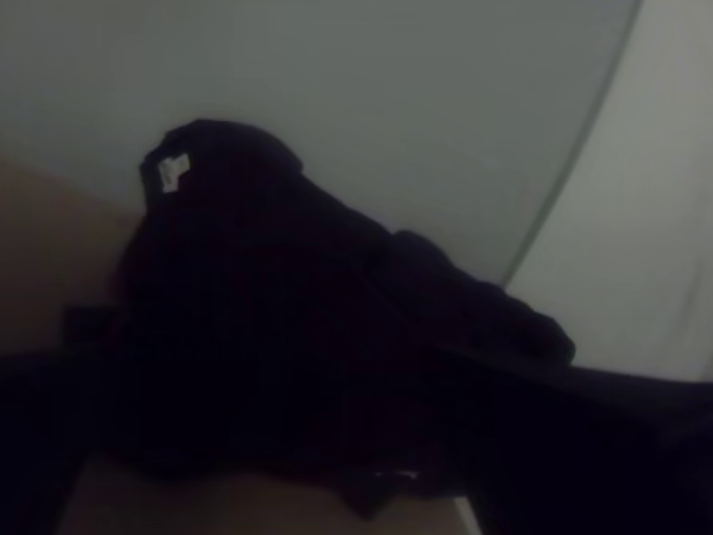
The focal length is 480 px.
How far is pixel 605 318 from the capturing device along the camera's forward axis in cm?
94.4

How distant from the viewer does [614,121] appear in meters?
0.756

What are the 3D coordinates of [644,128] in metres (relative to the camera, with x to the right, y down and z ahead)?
(0.570, -0.249, 0.779)

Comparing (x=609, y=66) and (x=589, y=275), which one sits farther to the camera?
(x=589, y=275)

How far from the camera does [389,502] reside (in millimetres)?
301

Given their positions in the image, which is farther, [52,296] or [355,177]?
[355,177]

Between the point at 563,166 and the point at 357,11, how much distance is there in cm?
43.5

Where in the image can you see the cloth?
[276,321]

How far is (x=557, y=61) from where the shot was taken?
686 millimetres

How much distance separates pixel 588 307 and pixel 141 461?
0.915m

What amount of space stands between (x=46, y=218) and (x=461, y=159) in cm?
57.7

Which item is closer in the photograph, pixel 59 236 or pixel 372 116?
pixel 59 236

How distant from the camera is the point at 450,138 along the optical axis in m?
0.698

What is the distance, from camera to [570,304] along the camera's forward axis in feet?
2.945

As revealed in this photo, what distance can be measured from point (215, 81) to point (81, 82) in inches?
7.43

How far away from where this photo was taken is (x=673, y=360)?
3.617ft

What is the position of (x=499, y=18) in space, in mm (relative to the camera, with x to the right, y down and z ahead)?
(231, -368, 637)

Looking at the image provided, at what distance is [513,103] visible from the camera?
69.8 centimetres
